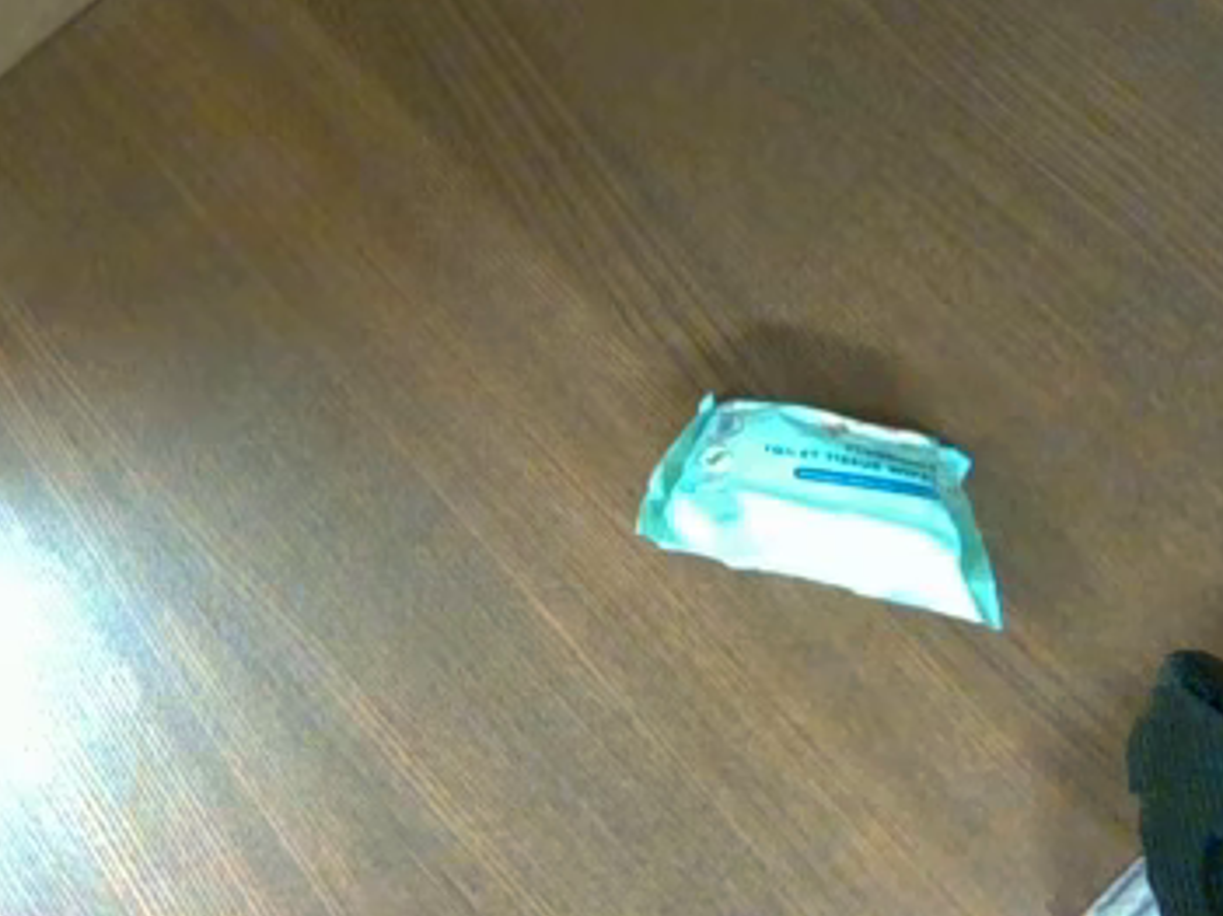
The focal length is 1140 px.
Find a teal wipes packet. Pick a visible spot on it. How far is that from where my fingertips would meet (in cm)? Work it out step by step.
Where the fingertips would meet: at (574, 722), depth ≈ 9.5 cm
Teal wipes packet: at (812, 494), depth ≈ 38.8 cm
Forward = object depth − fingertip depth = 38.8 − 9.5 = 29.3 cm
Right of the fingertips ≈ 7.8 cm
Down from the fingertips ≈ 2.6 cm
Distance = √(forward² + right² + down²) = √(29.3² + 7.8² + 2.6²) = 30.4 cm
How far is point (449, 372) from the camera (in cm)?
46.6
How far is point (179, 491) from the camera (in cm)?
46.2
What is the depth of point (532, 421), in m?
0.456
